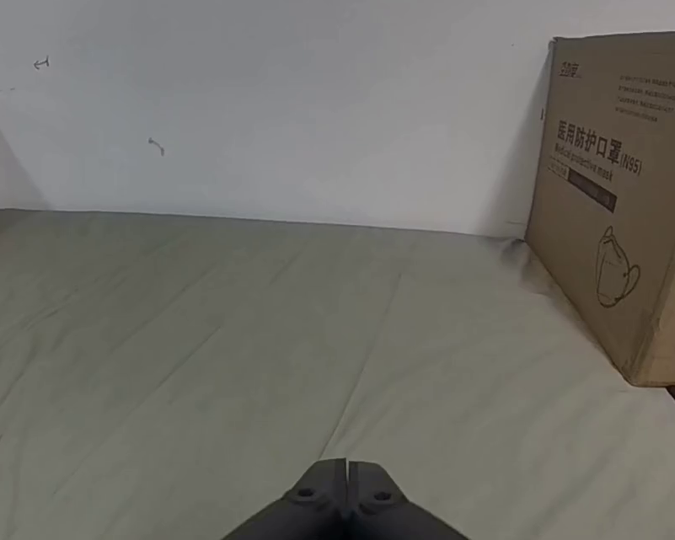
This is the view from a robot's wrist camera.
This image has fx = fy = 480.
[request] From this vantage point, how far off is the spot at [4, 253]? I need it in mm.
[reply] 876 mm, roughly.
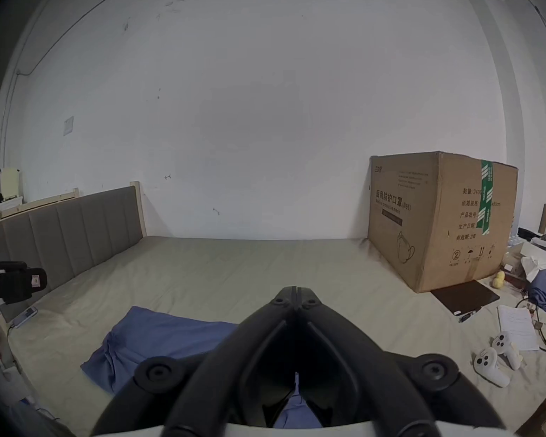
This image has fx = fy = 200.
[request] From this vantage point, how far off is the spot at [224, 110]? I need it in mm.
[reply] 1046 mm, roughly.
